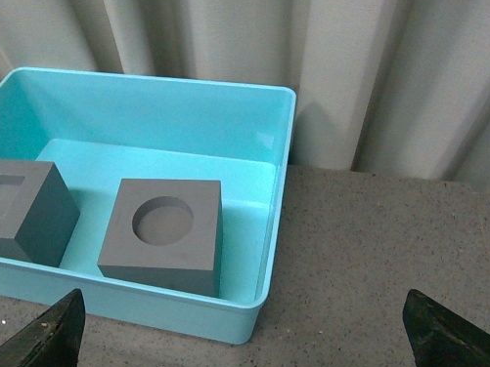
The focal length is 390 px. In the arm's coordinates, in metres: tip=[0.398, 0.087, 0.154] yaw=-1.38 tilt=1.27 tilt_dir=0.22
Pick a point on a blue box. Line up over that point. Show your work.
Blue box: pixel (109, 129)
Where the gripper would land: below the picture
Error right in the picture ~ -0.142 m
Error up in the picture ~ 0.345 m
Picture right, in the arm's axes = (cos(yaw), sin(yaw)) = (cos(-1.38), sin(-1.38)) = (0.190, -0.982)
Picture up, in the arm's axes = (-sin(yaw), cos(yaw)) = (0.982, 0.190)
Move = error right * picture right + error up * picture up = -0.142 * (0.190, -0.982) + 0.345 * (0.982, 0.190) = (0.312, 0.205) m
Target = tip + move = (0.398, 0.087) + (0.312, 0.205) = (0.710, 0.292) m
Length of the move = sqrt(0.312**2 + 0.205**2) = 0.373 m
Lined up before the move (within 0.02 m)? 0.373 >= 0.02, so no
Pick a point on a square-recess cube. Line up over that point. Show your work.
Square-recess cube: pixel (9, 208)
Where the gripper would land: below the picture
Error right in the picture ~ -0.190 m
Error up in the picture ~ 0.176 m
Picture right, in the arm's axes = (cos(yaw), sin(yaw)) = (cos(-1.38), sin(-1.38)) = (0.190, -0.982)
Picture up, in the arm's axes = (-sin(yaw), cos(yaw)) = (0.982, 0.190)
Move = error right * picture right + error up * picture up = -0.190 * (0.190, -0.982) + 0.176 * (0.982, 0.190) = (0.137, 0.220) m
Target = tip + move = (0.398, 0.087) + (0.137, 0.220) = (0.535, 0.307) m
Length of the move = sqrt(0.137**2 + 0.220**2) = 0.259 m
Lined up before the move (within 0.02 m)? 0.259 >= 0.02, so no
